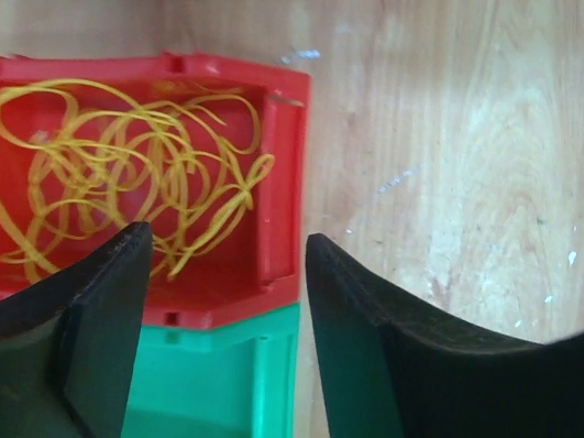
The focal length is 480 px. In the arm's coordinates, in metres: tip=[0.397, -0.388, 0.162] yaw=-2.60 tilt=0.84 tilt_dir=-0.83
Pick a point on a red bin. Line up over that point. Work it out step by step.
Red bin: at (288, 186)
Where the gripper would land: (267, 207)
Gap right in the image ≈ 0.009 m
Gap up in the image ≈ 0.010 m
Image right, in the arm's axes = (cos(yaw), sin(yaw)) = (cos(-2.60), sin(-2.60)) = (-0.857, -0.516)
Image up, in the arm's axes = (-sin(yaw), cos(yaw)) = (0.516, -0.857)
Move = gap right · image right + gap up · image up = 0.009 · (-0.857, -0.516) + 0.010 · (0.516, -0.857) = (-0.003, -0.013) m
Target = tip + move = (0.397, -0.388) + (-0.003, -0.013) = (0.394, -0.401) m
Length of the move = √((-0.003)² + (-0.013)²) = 0.013 m
Lined up before the move (within 0.02 m)? 0.013 < 0.02, so yes
